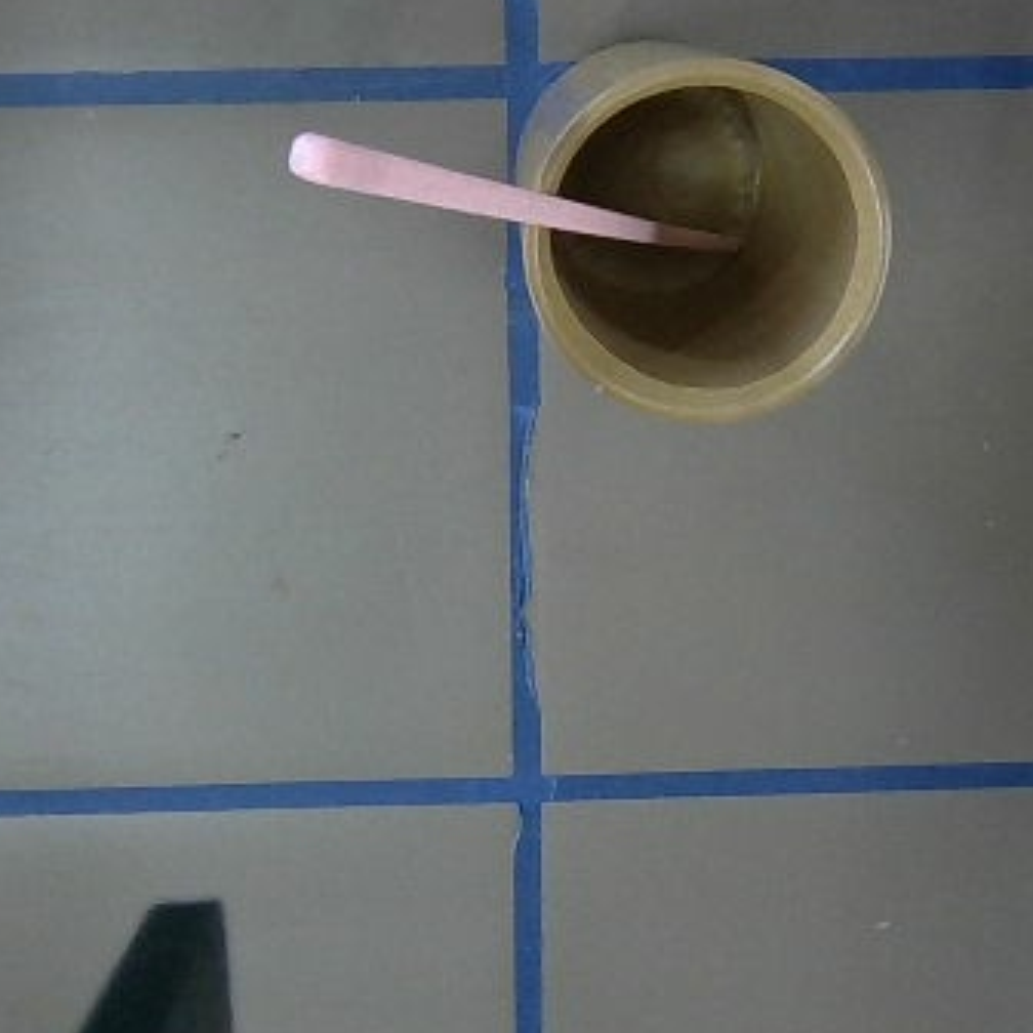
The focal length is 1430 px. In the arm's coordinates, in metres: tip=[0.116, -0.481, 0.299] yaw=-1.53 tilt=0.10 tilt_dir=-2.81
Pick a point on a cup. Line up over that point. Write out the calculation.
Cup: pixel (668, 130)
Where the gripper would land: (557, 394)
Error right in the image: about 0.034 m
Error up in the image: about 0.082 m
Image right, in the arm's axes = (cos(yaw), sin(yaw)) = (cos(-1.53), sin(-1.53)) = (0.041, -0.999)
Image up, in the arm's axes = (-sin(yaw), cos(yaw)) = (0.999, 0.041)
Move = error right * image right + error up * image up = 0.034 * (0.041, -0.999) + 0.082 * (0.999, 0.041) = (0.083, -0.031) m
Goal = tip + move = (0.116, -0.481) + (0.083, -0.031) = (0.199, -0.512) m
Length of the move = sqrt(0.083^2 + (-0.031)^2) = 0.089 m
Lined up before moving (within 0.02 m)? 0.089 >= 0.02, so no
